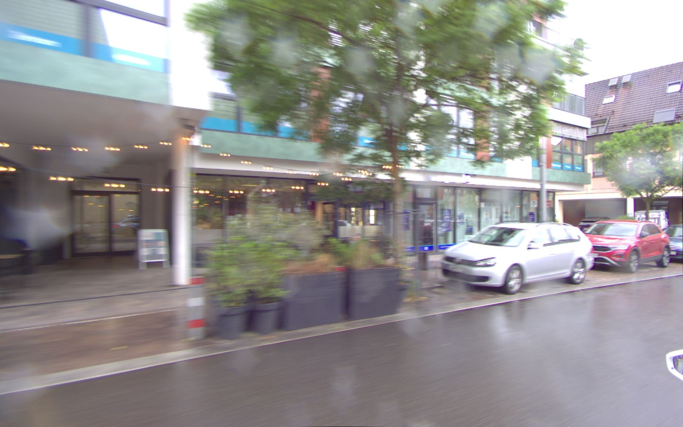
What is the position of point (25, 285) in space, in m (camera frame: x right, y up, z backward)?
(-6.43, -1.34, -7.06)

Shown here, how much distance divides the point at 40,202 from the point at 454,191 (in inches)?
631

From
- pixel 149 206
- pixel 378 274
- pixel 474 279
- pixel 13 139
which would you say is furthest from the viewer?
pixel 149 206

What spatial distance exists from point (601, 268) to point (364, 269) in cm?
940

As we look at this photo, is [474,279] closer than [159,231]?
Yes

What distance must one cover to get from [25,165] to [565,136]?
917 inches

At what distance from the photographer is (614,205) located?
108 ft

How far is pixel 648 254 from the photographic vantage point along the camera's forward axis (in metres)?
11.3

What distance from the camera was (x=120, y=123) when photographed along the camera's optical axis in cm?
720

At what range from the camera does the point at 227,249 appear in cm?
457

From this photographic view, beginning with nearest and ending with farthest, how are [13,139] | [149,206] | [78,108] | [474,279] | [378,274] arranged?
[378,274], [78,108], [474,279], [13,139], [149,206]

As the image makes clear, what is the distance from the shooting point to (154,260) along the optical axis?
1072 centimetres

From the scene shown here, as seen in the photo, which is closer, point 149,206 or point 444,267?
point 444,267

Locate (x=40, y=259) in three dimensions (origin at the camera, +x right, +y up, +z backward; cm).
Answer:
(-877, -121, -1012)

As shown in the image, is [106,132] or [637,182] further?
[637,182]

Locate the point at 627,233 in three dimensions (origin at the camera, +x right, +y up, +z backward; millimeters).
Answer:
(8878, -535, -10967)

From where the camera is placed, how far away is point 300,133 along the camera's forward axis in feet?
20.1

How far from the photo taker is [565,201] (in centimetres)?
3592

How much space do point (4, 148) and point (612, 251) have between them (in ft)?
53.8

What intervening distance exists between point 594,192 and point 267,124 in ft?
110

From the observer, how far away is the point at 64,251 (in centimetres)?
1161

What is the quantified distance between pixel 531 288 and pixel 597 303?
460 centimetres

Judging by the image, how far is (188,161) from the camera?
920cm
